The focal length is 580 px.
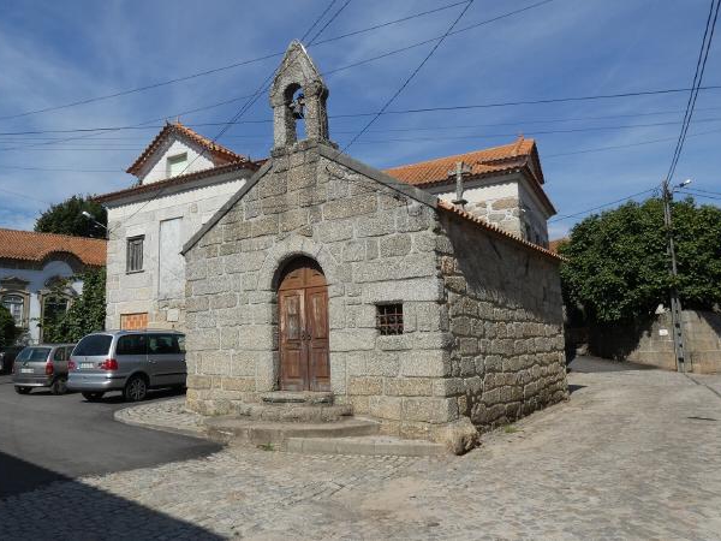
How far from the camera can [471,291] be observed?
8356 mm

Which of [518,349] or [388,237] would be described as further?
[518,349]

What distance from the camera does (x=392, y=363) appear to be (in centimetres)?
770

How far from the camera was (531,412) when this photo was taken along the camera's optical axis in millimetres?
10130

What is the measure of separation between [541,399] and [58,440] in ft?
26.4

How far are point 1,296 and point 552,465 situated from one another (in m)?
29.6

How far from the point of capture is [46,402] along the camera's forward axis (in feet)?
41.5

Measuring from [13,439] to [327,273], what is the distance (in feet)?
16.3

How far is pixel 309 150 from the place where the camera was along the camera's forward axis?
8.74 m

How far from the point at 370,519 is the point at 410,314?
3.28m

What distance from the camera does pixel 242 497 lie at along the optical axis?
17.5ft

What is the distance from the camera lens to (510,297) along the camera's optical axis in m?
9.75

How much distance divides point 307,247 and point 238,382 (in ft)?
8.24

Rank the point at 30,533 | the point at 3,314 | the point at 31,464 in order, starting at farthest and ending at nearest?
1. the point at 3,314
2. the point at 31,464
3. the point at 30,533

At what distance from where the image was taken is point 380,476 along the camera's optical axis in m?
6.10

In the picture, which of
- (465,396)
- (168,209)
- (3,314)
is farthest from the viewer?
(3,314)

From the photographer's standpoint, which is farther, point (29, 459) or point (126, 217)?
point (126, 217)

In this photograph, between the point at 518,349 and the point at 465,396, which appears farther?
the point at 518,349

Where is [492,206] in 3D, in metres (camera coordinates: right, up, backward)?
(4.01, 1.97, -17.91)

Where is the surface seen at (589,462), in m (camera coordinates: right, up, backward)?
(2.53, -2.13, -6.54)

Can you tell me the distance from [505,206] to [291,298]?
418 inches

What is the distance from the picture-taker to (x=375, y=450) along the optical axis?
279 inches

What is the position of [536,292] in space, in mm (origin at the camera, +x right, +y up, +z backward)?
(3366, -425, -11262)
